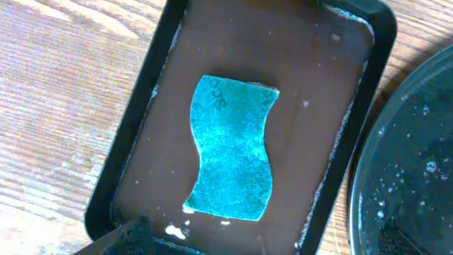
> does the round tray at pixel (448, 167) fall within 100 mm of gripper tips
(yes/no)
no
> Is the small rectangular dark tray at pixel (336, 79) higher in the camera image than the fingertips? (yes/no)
Yes.
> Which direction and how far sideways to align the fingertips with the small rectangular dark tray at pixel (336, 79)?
I need to move sideways to line up with the small rectangular dark tray at pixel (336, 79), and the move is 65 mm right.
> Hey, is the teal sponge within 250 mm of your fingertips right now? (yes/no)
yes
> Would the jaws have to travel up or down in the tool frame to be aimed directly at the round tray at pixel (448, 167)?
To aim directly at the round tray at pixel (448, 167), the end effector must shift, in its own frame, down.
